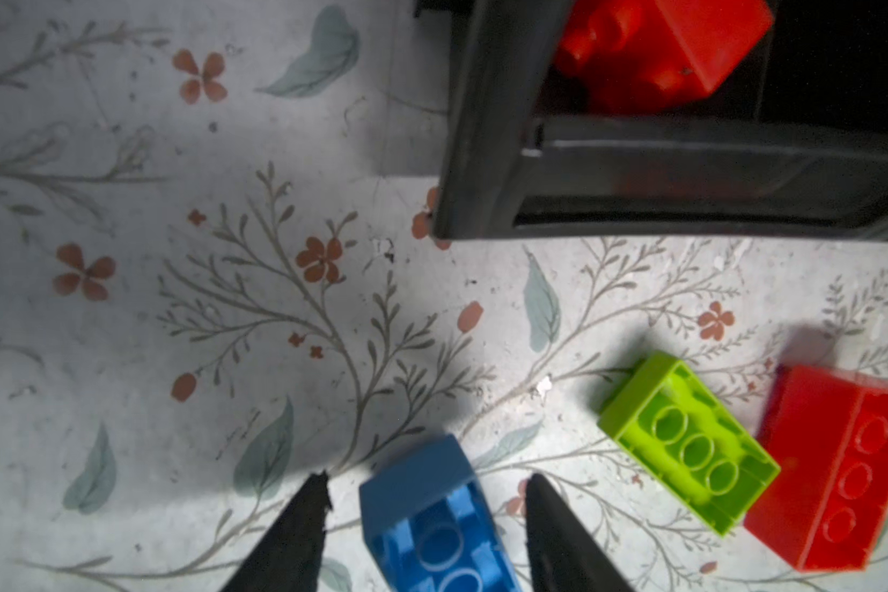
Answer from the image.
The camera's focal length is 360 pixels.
<question>Counting objects from the left edge of the photo, would the red lego near column 840, row 426 be counted before the green lego near column 665, row 417?</question>
<answer>no</answer>
<question>Putting the red lego near column 840, row 426 and the green lego near column 665, row 417 in a lunchbox without changing their sideways order in the image, on which side does the green lego near column 665, row 417 end up: left or right?</question>
<answer>left</answer>
